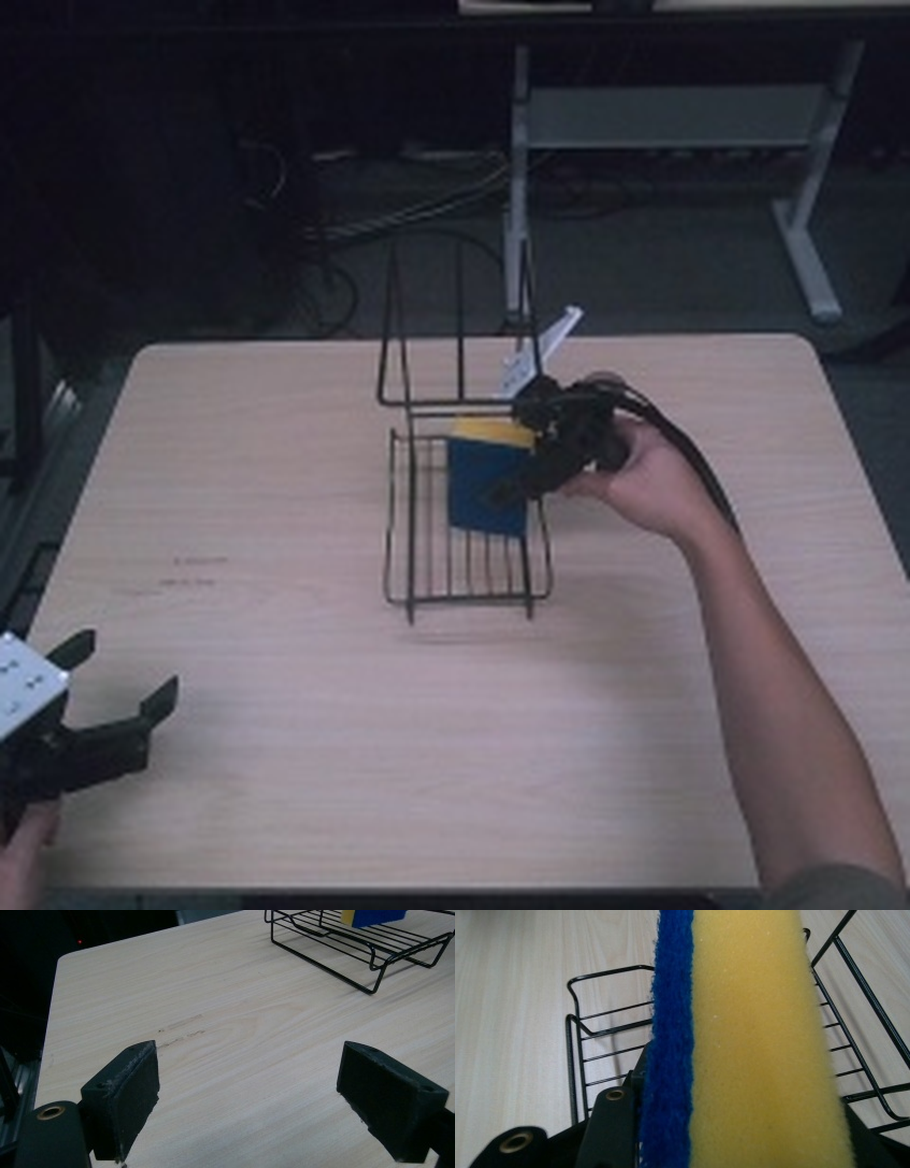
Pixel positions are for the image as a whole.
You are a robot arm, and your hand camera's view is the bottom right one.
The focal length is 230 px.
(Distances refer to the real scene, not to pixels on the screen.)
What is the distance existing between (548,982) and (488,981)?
67 millimetres

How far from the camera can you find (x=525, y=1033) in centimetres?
22.1

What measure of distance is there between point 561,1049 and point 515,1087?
0.050m

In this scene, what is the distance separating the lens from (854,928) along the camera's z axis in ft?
0.793

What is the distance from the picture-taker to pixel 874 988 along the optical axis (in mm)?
216

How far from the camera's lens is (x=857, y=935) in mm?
239

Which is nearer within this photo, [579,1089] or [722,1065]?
[722,1065]

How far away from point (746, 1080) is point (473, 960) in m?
0.331

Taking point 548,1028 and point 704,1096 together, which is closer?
point 704,1096

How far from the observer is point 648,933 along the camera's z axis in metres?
0.257

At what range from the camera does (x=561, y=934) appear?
0.869ft

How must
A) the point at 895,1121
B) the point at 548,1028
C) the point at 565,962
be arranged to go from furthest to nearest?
the point at 565,962, the point at 548,1028, the point at 895,1121

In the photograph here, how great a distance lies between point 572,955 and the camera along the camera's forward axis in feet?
0.829

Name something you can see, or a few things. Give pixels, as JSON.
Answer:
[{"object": "sponge", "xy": [745, 1039]}, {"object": "rack", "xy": [576, 1043]}]

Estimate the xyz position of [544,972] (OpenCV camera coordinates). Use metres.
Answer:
(-0.146, -0.070, 0.246)

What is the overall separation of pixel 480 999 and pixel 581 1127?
0.253 metres

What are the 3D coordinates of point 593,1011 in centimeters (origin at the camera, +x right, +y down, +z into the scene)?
(-8.6, -2.6, 22.6)

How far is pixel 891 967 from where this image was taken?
0.223m
